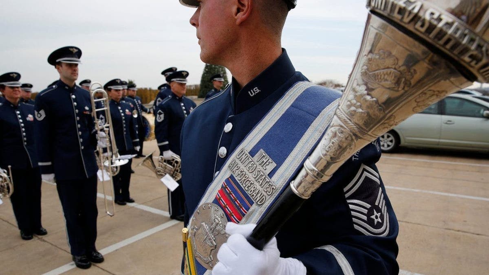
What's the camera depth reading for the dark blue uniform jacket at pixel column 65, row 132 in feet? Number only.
12.4
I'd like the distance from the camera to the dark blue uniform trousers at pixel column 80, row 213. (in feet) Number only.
12.6
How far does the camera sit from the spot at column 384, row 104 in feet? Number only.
4.6
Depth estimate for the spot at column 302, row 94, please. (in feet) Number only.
6.2
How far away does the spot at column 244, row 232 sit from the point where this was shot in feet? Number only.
5.3
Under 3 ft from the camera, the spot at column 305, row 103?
Nope
